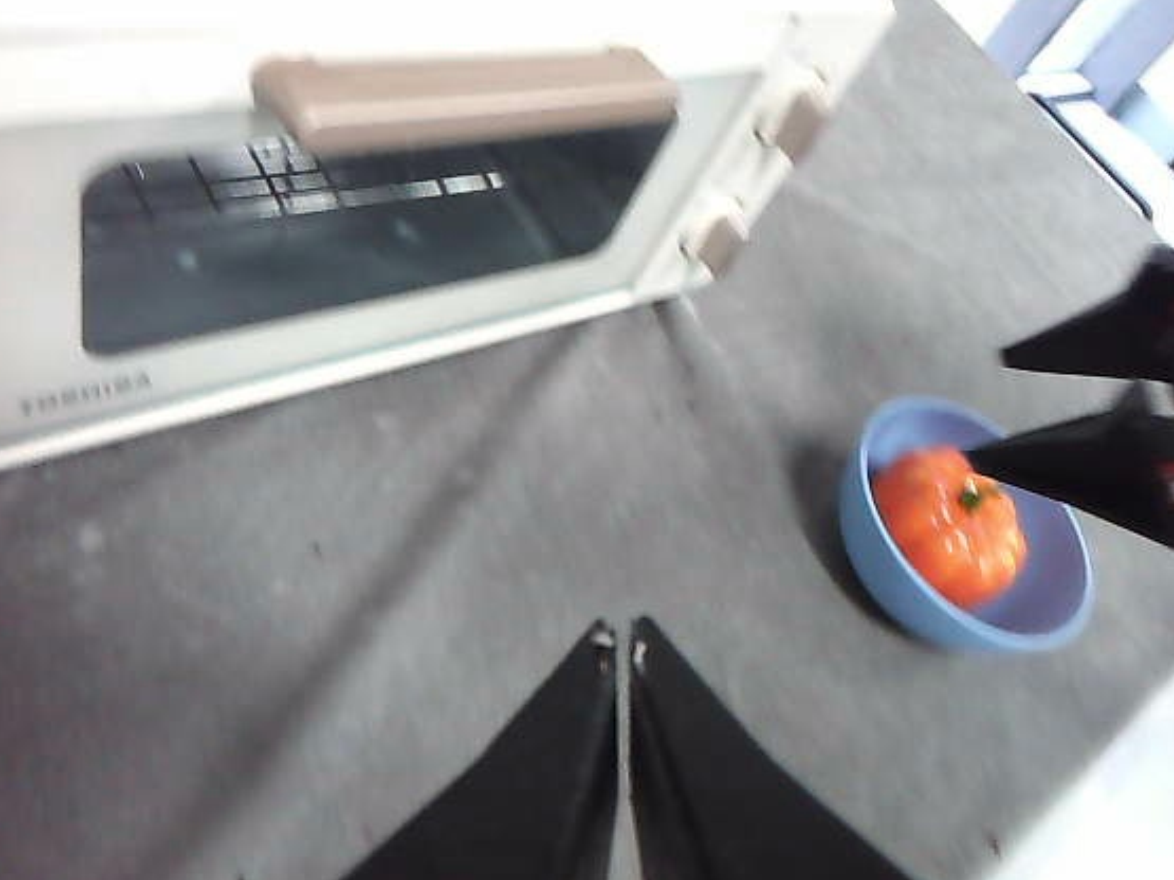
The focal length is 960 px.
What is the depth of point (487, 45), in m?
0.284
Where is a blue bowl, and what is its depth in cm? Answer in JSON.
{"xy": [1039, 612], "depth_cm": 47.8}
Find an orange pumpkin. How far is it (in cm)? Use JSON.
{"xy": [950, 517], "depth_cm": 46.6}
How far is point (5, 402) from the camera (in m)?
0.302
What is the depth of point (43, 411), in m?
0.317
